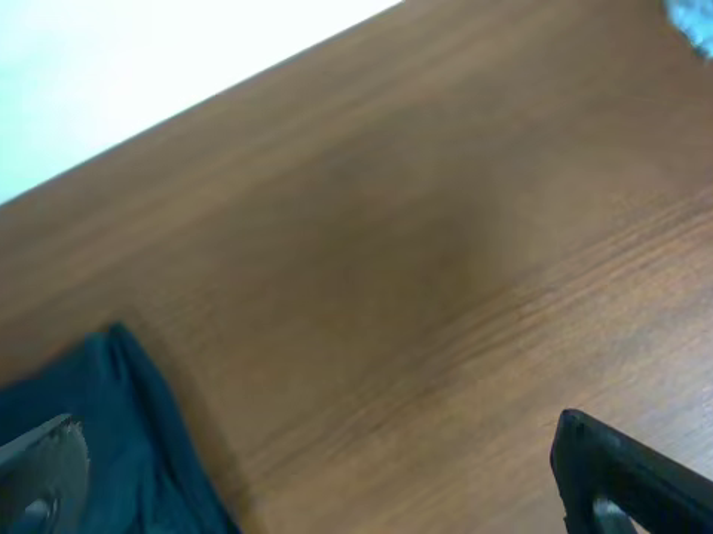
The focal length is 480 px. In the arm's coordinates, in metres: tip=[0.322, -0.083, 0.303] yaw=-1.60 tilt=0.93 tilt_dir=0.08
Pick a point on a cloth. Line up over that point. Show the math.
Cloth: at (152, 496)
Spot straight below the gripper: (381, 489)
Gap right in the picture: about -0.171 m
Gap up in the picture: about -0.007 m
Picture right, in the arm's axes = (cos(yaw), sin(yaw)) = (cos(-1.60), sin(-1.60)) = (-0.029, -1.000)
Picture up, in the arm's axes = (-sin(yaw), cos(yaw)) = (1.000, -0.029)
Move = gap right * picture right + gap up * picture up = -0.171 * (-0.029, -1.000) + (-0.007) * (1.000, -0.029) = (-0.002, 0.171) m
Goal = tip + move = (0.322, -0.083) + (-0.002, 0.171) = (0.320, 0.088) m
Distance to move = sqrt((-0.002)^2 + 0.171^2) = 0.171 m
Lined up to begin with (within 0.02 m)? 0.171 >= 0.02, so no
